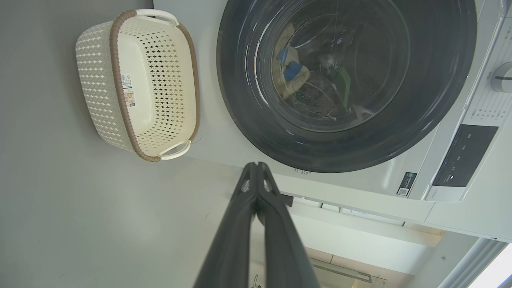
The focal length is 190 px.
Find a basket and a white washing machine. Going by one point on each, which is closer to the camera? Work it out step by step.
Basket: at (136, 54), depth ≈ 46.9 cm
White washing machine: at (356, 88), depth ≈ 42.1 cm
Depths: 42.1 < 46.9
Closer to the camera: white washing machine
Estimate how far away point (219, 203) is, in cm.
114.3
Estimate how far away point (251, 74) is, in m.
0.46
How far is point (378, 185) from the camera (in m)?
0.46
